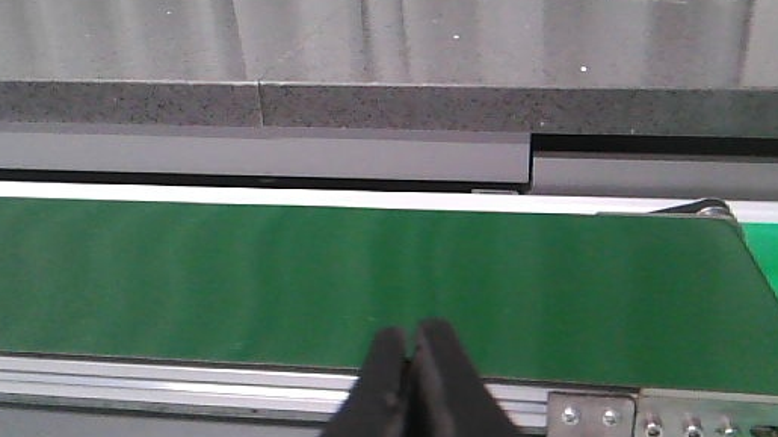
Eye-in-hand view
### How much more forward travel do the fingers need to be level with the bolted bracket (centimetres)? Just the number.
14.6

### For alignment with the bolted bracket, how much vertical motion in the tool frame does the gripper need (centimetres)?
down by 12.7

### The bolted bracket left of the gripper?
No

